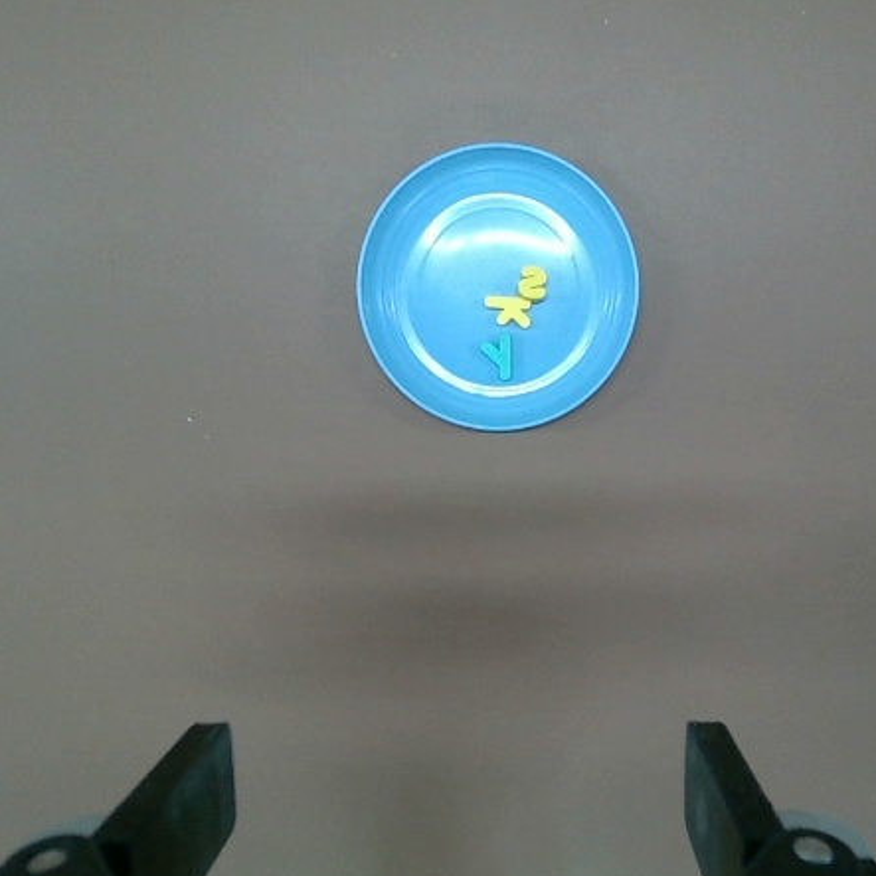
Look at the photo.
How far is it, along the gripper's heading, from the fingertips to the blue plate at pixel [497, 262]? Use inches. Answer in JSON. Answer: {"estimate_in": 15.8}
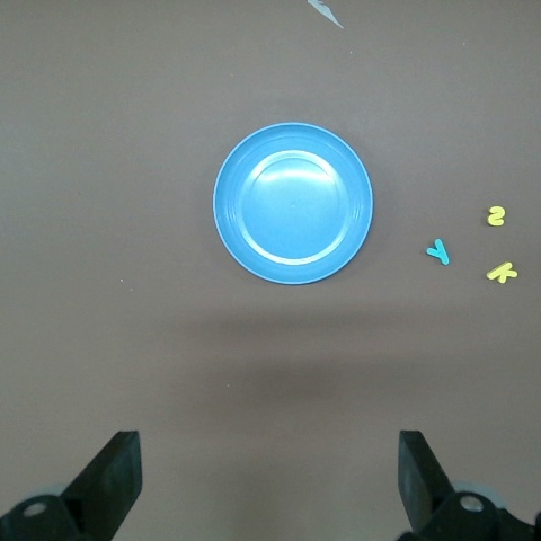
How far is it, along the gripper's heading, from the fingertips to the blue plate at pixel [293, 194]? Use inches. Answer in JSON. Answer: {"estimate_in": 15.8}
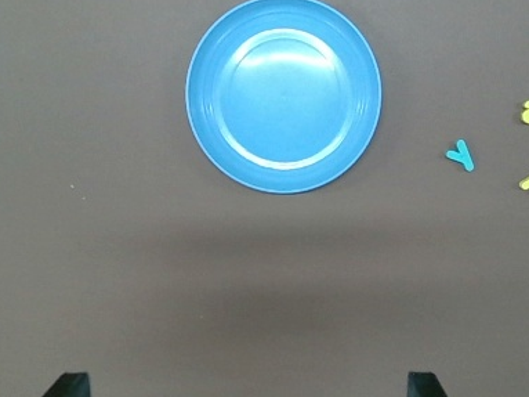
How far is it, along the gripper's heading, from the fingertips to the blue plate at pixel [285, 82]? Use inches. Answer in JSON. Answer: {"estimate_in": 15.8}
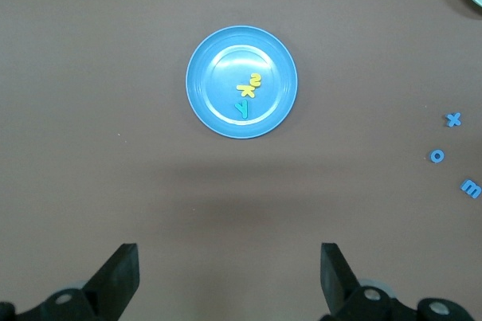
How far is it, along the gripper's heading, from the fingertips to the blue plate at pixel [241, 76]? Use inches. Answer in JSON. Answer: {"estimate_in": 16.1}
